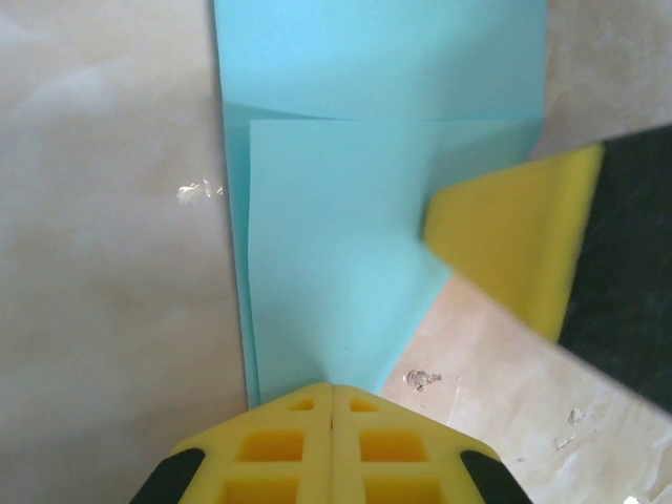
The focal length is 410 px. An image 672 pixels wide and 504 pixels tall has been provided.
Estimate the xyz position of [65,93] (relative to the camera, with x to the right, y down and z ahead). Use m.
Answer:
(-0.042, -0.025, 0.064)

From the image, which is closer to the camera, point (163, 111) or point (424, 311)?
point (163, 111)

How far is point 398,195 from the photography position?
3.88 inches

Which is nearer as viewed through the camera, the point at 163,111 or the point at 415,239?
the point at 163,111

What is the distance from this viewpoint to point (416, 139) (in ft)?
0.33

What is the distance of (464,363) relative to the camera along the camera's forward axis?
118 mm

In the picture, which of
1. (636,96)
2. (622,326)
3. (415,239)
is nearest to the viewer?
(622,326)

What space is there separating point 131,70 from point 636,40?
0.536 feet

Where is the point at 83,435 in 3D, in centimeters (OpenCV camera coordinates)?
(-4.3, 3.2, 7.2)

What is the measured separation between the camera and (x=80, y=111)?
6.6 centimetres

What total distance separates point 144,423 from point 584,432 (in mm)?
158

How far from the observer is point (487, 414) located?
0.412 feet

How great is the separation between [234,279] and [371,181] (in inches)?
1.49

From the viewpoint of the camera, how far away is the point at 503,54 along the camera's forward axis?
0.363 feet

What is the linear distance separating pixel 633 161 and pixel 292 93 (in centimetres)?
6.0

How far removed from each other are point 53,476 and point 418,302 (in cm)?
8.3

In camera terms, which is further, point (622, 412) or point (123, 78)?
point (622, 412)

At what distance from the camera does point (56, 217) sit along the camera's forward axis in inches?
2.59

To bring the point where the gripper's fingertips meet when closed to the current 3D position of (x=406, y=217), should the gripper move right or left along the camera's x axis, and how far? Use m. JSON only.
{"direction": "right", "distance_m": 0.018}

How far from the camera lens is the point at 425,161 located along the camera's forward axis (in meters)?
0.10

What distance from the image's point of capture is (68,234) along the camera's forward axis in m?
0.07

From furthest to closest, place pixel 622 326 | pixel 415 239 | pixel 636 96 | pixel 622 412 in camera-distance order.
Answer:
pixel 622 412 > pixel 636 96 > pixel 415 239 > pixel 622 326

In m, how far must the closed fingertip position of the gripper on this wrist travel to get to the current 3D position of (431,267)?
0.04

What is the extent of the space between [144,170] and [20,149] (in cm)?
1.8

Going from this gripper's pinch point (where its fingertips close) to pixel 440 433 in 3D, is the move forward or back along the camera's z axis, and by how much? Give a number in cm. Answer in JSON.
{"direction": "back", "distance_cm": 2.4}

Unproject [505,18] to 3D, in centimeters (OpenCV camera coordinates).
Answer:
(4.7, -6.4, 11.0)

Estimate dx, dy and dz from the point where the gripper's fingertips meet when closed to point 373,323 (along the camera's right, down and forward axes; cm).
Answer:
(1.0, -1.8, 0.6)
